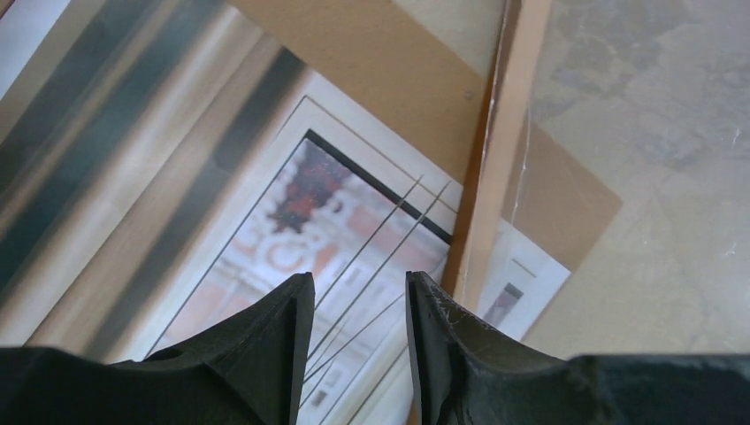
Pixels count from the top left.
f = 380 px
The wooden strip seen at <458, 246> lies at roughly 0.21 m from the camera.
